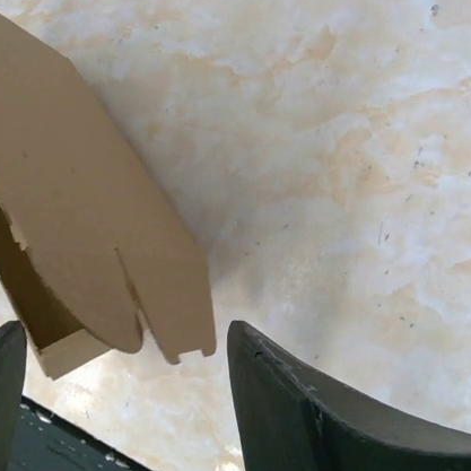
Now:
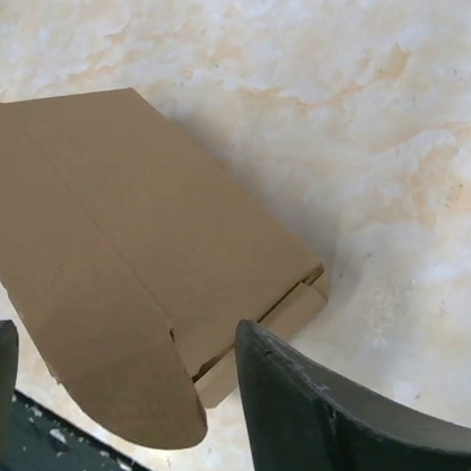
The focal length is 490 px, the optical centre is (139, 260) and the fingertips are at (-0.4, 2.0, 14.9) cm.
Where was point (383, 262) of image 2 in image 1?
[297, 233]
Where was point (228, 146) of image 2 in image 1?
[162, 110]
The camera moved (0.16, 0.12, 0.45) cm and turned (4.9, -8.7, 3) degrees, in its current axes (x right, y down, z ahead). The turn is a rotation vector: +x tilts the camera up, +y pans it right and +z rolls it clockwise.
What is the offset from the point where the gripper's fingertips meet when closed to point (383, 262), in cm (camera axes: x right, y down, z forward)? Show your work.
In image 1: (297, 233)
Lens distortion: small
Without the rotation = (297, 233) rotated by (-4.9, 8.7, -3) degrees = (383, 264)
Parallax in y = 264 − 262 = 2 px, too small to triangulate
Depth ≈ 26.0 cm
Right of the camera = (x − centre x) × depth / focal length = (383 − 139) × 26.0 / 490 = 12.9 cm
Down from the camera = (y − centre y) × depth / focal length = (262 − 260) × 26.0 / 490 = 0.1 cm
Offset = (right, down, depth) − fingertips = (12.9, 0.1, 26.0) − (-0.4, 2.0, 14.9) = (13.3, -1.9, 11.1) cm
Would the fingertips close on that exact spot? no
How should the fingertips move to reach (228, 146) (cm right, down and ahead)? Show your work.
In image 1: (162, 110)
Lens distortion: small
Without the rotation = (162, 110) rotated by (-4.9, 8.7, -3) degrees = (229, 150)
Parallax in y = 150 − 146 = 4 px, too small to triangulate
Depth ≈ 32.3 cm
Right of the camera = (x − centre x) × depth / focal length = (228 − 139) × 32.3 / 490 = 5.9 cm
Down from the camera = (y − centre y) × depth / focal length = (146 − 260) × 32.3 / 490 = -7.5 cm
Offset = (right, down, depth) − fingertips = (5.9, -7.5, 32.3) − (-0.4, 2.0, 14.9) = (6.3, -9.5, 17.4) cm
Would the fingertips close on that exact spot? no
